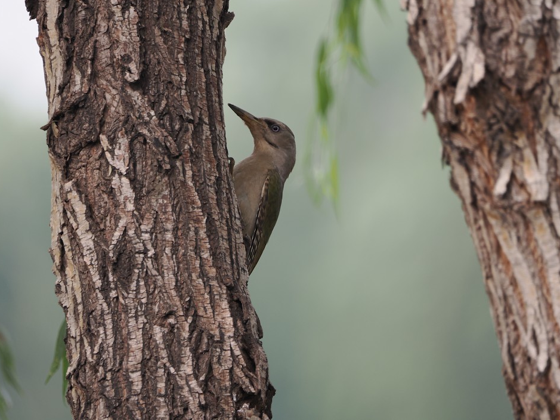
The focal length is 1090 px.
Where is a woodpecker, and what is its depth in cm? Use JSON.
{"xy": [262, 180], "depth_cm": 119.7}
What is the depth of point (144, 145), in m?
0.832
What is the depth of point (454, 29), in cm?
67.3
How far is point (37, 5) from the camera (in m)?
0.865
